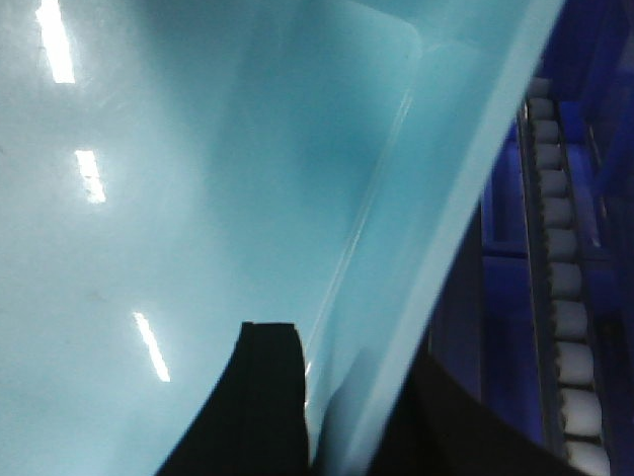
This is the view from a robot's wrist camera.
Along the viewing direction, how far away is the surface at (42, 68)?
(A) 0.16 m
(B) 0.27 m
(A)
The surface at (98, 388) closer than the surface at (355, 441)?
(A) No
(B) Yes
(A)
If I'm looking through this camera, how far away is the surface at (232, 262)?
(A) 0.11 m
(B) 0.04 m
(C) 0.07 m
(D) 0.18 m
(D)
Need depth of the surface at (117, 303) from the camera.
(A) 0.62 m
(B) 0.34 m
(C) 0.18 m
(D) 0.10 m
(C)
Tell me the distance between the camera and the surface at (224, 286).
(A) 0.28 m
(B) 0.18 m
(C) 0.12 m
(D) 0.42 m
(B)
Can you measure the surface at (42, 68) to the surface at (232, 262)?
(A) 0.09 m
(B) 0.16 m
(A)
The surface at (582, 55) is how far from the camera?
(A) 0.24 m
(B) 0.49 m
(B)
Using depth, how far is the surface at (224, 286) from the surface at (582, 55)?
(A) 0.47 m
(B) 0.73 m
(C) 0.30 m
(A)
